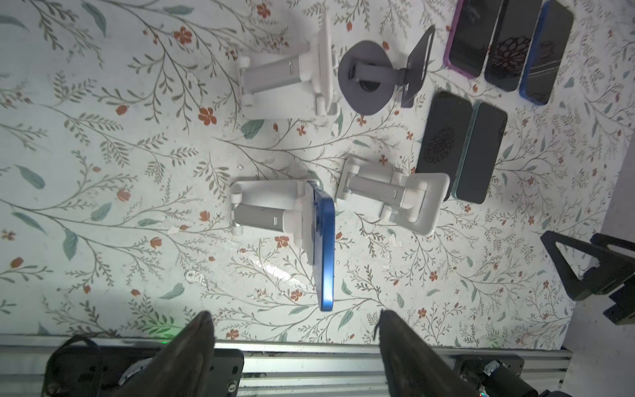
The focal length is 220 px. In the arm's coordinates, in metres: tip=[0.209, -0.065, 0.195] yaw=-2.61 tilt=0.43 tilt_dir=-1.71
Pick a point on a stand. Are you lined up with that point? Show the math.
Stand: pixel (265, 209)
Where the gripper would land: (253, 220)
Offset right in the image ≈ 0.007 m
Offset up in the image ≈ 0.022 m
Image right, in the arm's axes = (cos(yaw), sin(yaw)) = (cos(-2.61), sin(-2.61)) = (-0.862, -0.507)
Image up, in the arm's axes = (-sin(yaw), cos(yaw)) = (0.507, -0.862)
Move = offset right · image right + offset up · image up = 0.007 · (-0.862, -0.507) + 0.022 · (0.507, -0.862) = (0.005, -0.023) m
Target = tip + move = (0.209, -0.065) + (0.005, -0.023) = (0.214, -0.088) m
Distance to move = √(0.005² + (-0.023)²) = 0.024 m
Lined up (within 0.02 m)? 0.024 ≥ 0.02, so no
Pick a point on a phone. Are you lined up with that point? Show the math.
Phone: pixel (324, 240)
Where the gripper would land: (253, 220)
Offset right in the image ≈ 0.028 m
Offset up in the image ≈ 0.022 m (measured parallel to the ground, though from here the point appears below the landing spot)
Image right, in the arm's axes = (cos(yaw), sin(yaw)) = (cos(-2.61), sin(-2.61)) = (-0.862, -0.507)
Image up, in the arm's axes = (-sin(yaw), cos(yaw)) = (0.507, -0.862)
Move = offset right · image right + offset up · image up = 0.028 · (-0.862, -0.507) + 0.022 · (0.507, -0.862) = (-0.013, -0.033) m
Target = tip + move = (0.209, -0.065) + (-0.013, -0.033) = (0.196, -0.098) m
Distance to move = √((-0.013)² + (-0.033)²) = 0.035 m
Lined up (within 0.02 m)? 0.035 ≥ 0.02, so no
